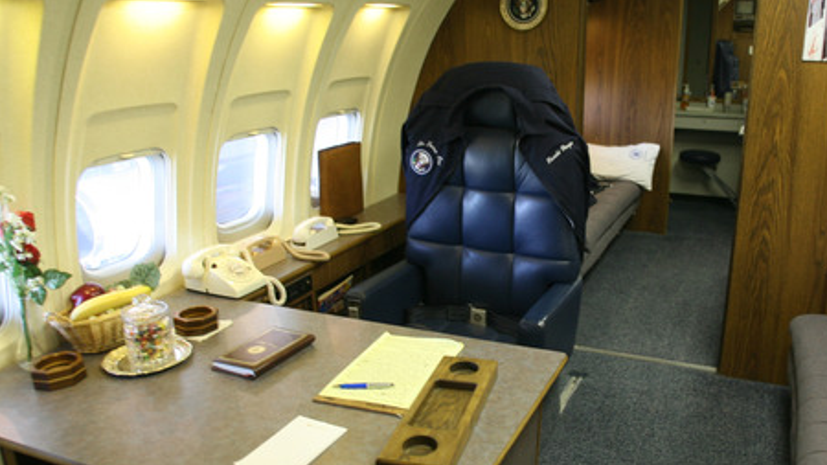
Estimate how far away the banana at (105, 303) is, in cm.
234.7
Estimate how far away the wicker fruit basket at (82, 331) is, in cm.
227.5
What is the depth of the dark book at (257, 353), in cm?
220.9
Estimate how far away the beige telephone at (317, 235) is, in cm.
348.4
